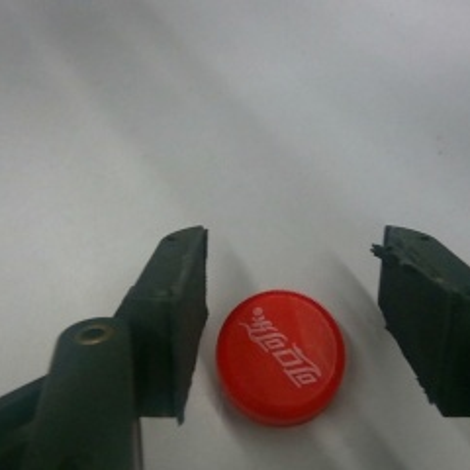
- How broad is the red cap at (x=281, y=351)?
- Probably around 2.8 centimetres.
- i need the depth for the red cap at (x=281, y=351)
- It's about 9.2 centimetres away.
